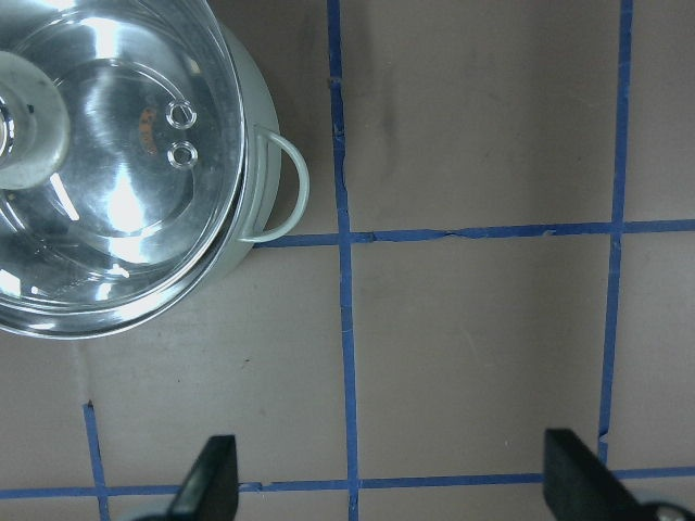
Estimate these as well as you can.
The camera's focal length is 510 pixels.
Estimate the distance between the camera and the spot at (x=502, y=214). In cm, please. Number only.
43.6

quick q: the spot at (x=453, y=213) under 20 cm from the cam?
no

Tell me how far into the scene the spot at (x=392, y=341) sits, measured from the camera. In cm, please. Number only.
45.7

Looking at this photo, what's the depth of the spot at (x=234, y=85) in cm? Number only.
28.9

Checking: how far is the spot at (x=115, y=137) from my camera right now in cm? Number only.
38.8

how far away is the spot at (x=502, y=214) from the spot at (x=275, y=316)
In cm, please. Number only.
21.9

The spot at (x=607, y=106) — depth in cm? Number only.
41.8

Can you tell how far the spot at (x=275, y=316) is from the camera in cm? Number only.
45.4

